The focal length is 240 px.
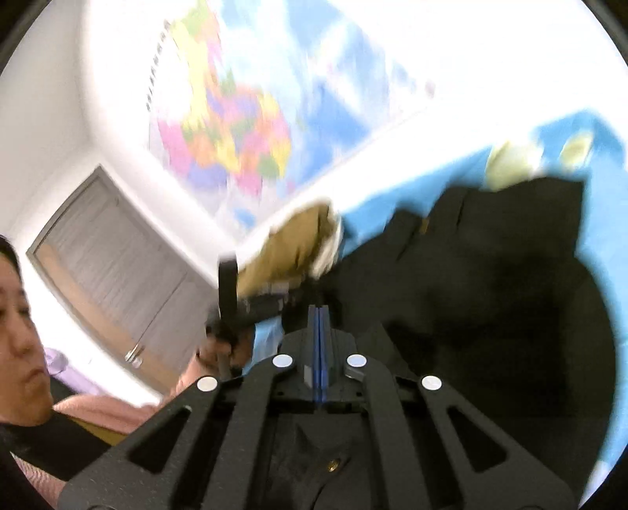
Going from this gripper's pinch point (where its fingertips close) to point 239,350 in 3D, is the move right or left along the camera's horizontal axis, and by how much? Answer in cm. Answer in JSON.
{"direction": "left", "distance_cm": 12.0}

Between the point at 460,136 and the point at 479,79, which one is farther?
the point at 460,136

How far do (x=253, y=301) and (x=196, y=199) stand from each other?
2.502ft

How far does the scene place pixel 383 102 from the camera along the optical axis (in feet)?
1.13

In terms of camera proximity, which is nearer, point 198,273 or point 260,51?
point 260,51

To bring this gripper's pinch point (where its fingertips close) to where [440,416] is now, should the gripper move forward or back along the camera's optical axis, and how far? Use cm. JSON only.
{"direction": "back", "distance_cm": 7.7}

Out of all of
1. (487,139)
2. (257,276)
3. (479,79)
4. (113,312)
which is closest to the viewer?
(479,79)

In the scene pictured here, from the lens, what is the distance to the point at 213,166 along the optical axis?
689mm

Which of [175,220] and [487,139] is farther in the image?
[175,220]

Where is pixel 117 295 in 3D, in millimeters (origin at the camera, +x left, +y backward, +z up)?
(1328, -1182, -284)

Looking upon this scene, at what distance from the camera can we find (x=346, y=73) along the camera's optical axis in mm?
329

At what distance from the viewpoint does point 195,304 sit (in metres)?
1.50

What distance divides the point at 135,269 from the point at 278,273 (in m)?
1.40

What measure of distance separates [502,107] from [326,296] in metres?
0.44

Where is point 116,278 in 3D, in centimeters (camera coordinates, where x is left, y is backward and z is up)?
(134.6, -120.3, -17.1)

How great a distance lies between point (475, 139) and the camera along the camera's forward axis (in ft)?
1.02

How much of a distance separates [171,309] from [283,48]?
63.19 inches

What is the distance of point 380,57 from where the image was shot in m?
0.28

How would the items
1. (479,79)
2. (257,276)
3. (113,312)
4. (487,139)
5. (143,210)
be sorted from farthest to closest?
1. (143,210)
2. (113,312)
3. (257,276)
4. (487,139)
5. (479,79)

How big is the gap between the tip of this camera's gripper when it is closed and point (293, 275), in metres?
0.36

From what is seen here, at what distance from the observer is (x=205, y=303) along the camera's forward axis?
5.065ft

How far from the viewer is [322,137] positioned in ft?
1.50

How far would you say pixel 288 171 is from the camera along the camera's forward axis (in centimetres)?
57.7

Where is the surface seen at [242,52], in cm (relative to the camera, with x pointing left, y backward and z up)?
(15.2, -34.8, 40.6)

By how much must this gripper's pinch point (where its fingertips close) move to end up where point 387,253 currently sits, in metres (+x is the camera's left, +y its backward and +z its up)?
(-0.111, -0.255, 0.036)

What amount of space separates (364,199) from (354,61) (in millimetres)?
308

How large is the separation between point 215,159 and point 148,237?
45.42 inches
